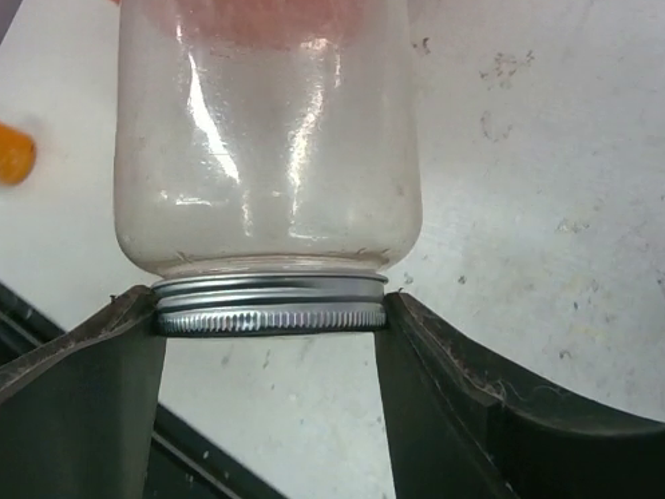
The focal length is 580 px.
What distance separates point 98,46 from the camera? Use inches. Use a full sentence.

In this image, the depth of point 98,46 is roughly 23.5 in.

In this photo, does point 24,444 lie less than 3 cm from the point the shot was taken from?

No.

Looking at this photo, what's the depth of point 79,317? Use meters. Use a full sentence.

In this image, the depth of point 79,317 is roughly 0.530 m.

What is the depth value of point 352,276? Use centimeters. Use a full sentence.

From the viewpoint of this photo, point 352,276 is 11.3 cm away.

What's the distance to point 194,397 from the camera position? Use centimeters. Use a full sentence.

The distance from the camera to point 194,397 is 46.6 cm.

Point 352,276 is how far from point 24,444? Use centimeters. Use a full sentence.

The direct distance between point 24,444 and point 352,276 works out to 6.5 cm.

